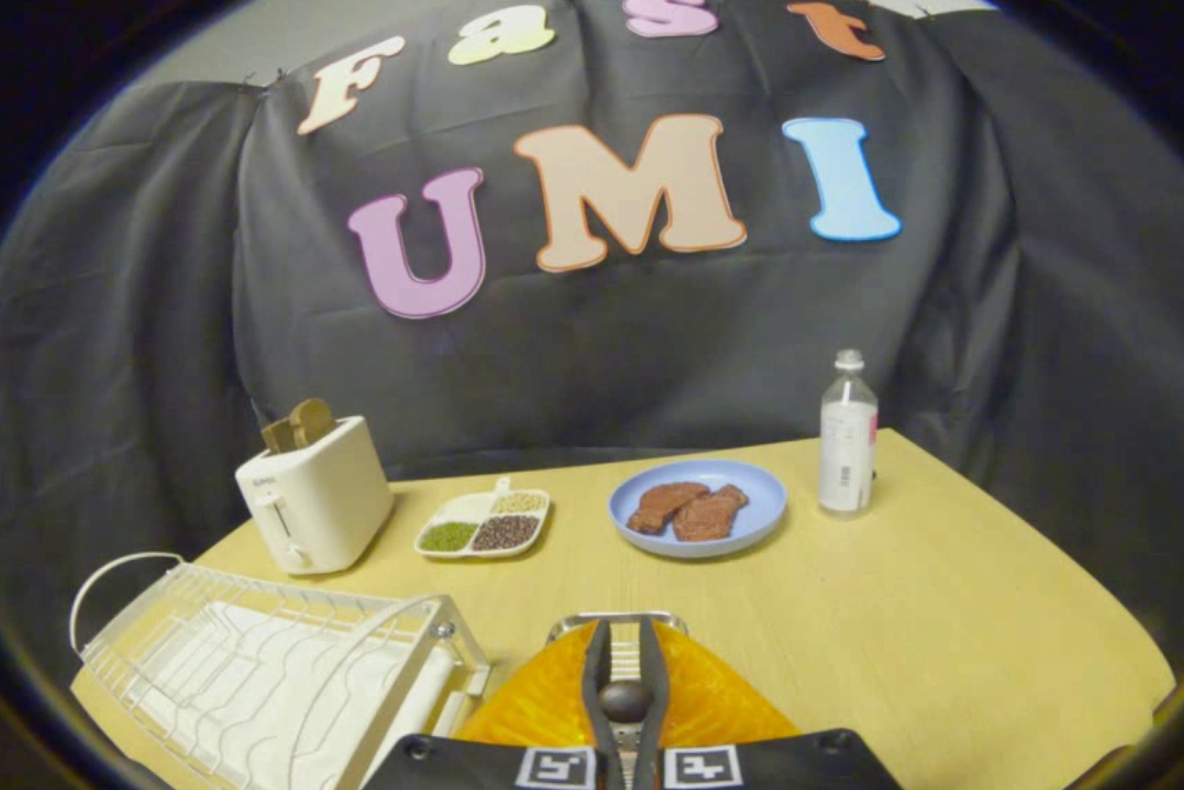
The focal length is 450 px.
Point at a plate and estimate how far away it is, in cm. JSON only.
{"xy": [695, 470], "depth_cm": 59.2}
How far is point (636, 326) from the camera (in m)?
0.766
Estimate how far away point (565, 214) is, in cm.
69.7
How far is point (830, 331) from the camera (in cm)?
73.0
